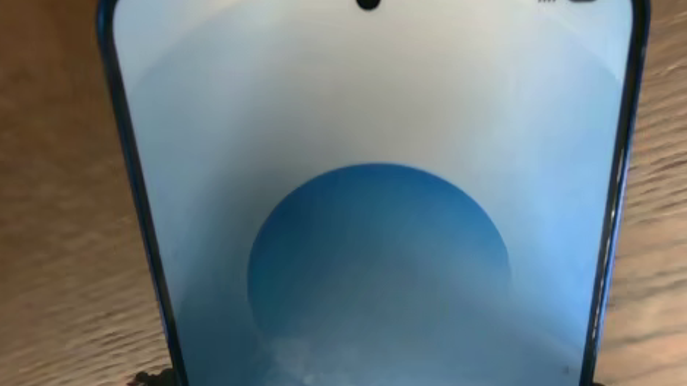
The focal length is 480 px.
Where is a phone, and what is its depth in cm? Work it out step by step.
Position in the image: (374, 120)
Endpoints: (145, 236), (614, 236)
Size in the image = 614 - 145 = 469 px
Actual size ~ 8.3 cm
Distance = focal length * actual size / size in the image = 480 * 8.3 / 469 = 8.5 cm
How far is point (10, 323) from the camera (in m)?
0.106
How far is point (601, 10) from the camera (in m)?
0.070
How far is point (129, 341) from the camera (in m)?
0.108
